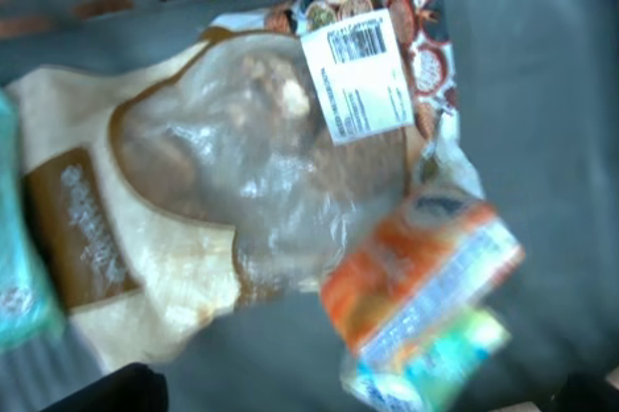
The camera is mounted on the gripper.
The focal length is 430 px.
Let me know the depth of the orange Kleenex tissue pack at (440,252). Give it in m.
approx. 0.148 metres
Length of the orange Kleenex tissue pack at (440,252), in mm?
approx. 71 millimetres
